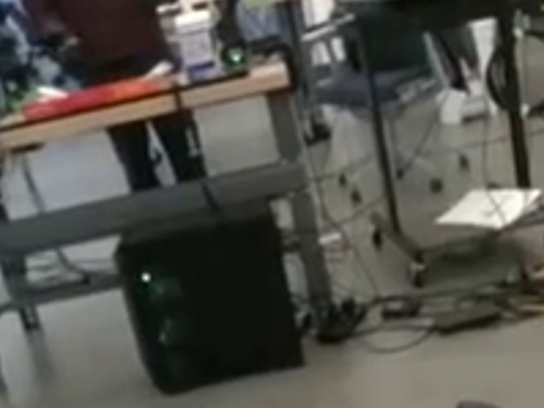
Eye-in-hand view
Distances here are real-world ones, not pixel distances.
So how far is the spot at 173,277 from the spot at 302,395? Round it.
The distance of the spot at 173,277 from the spot at 302,395 is about 45 centimetres.
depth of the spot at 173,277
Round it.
The spot at 173,277 has a depth from the camera of 233 centimetres.
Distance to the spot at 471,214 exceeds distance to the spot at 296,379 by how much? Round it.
Taking the spot at 296,379 as the reference, the spot at 471,214 is farther away by 53 centimetres.
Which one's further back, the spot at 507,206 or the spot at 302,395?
From the camera's viewpoint, the farther of the spot at 507,206 and the spot at 302,395 is the spot at 507,206.
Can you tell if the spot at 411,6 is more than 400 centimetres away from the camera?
No
